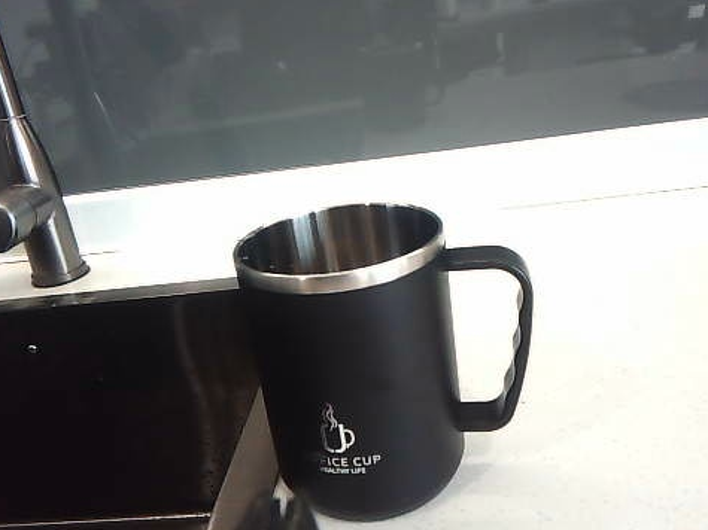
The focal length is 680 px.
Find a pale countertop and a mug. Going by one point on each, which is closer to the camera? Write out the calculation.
Pale countertop: pixel (641, 395), depth ~ 32.6 cm
Mug: pixel (364, 365), depth ~ 24.3 cm
Depths: 24.3 < 32.6
Closer to the camera: mug
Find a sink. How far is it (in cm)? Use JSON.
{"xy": [27, 410], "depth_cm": 54.9}
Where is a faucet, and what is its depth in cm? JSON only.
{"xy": [32, 164], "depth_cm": 56.2}
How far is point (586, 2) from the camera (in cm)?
55.1
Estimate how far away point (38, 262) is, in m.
0.579
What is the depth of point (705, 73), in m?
0.564
